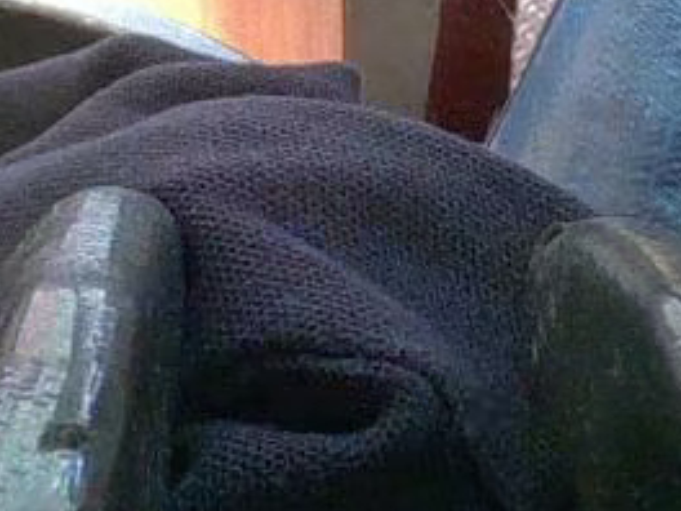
lens-to-pixel (3, 189) distance (inches)	4.7
nearer to lens (pixel (174, 380) / pixel (512, 65))	pixel (174, 380)
pixel (586, 9) depth (inches)	14.0
